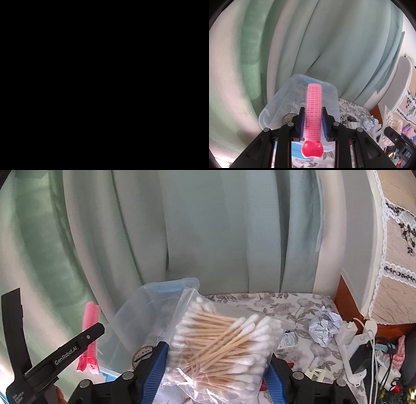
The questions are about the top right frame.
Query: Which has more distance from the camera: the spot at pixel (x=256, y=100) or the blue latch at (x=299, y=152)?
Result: the spot at pixel (x=256, y=100)
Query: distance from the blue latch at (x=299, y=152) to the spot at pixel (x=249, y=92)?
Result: approx. 12.1 inches
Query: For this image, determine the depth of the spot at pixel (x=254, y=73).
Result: approx. 9.9 inches
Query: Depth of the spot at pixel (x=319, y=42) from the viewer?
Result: approx. 14.1 inches
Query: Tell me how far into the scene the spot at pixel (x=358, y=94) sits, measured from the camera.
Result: approx. 19.1 inches
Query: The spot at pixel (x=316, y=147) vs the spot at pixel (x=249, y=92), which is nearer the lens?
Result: the spot at pixel (x=316, y=147)
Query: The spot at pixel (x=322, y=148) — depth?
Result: approx. 3.1 inches
